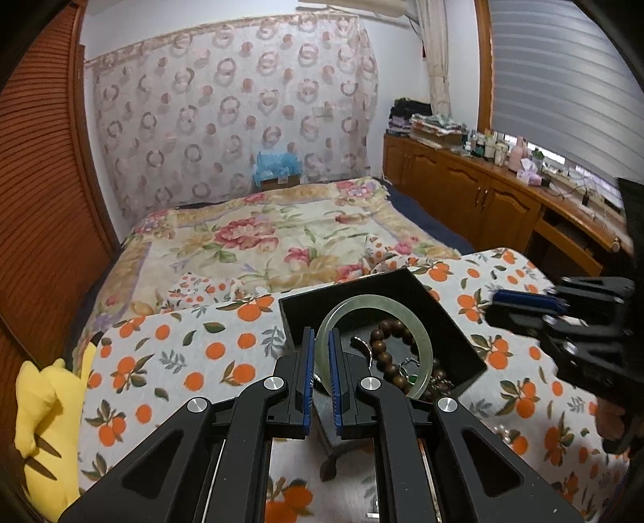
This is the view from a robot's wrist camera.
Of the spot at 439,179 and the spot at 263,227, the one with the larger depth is the spot at 439,179.
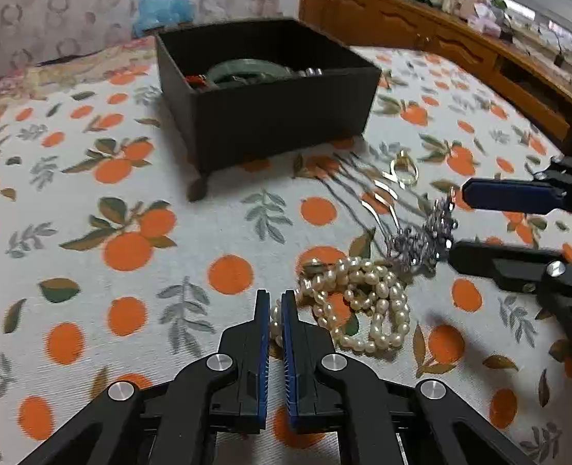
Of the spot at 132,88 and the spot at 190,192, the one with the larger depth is the spot at 132,88.
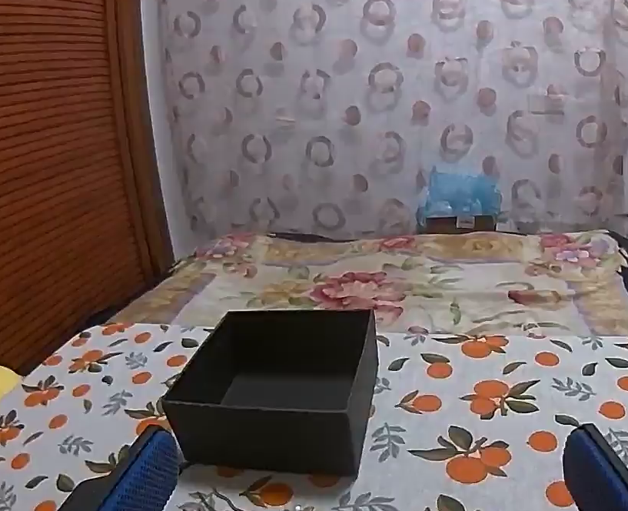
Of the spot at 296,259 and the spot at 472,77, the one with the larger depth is the spot at 472,77.
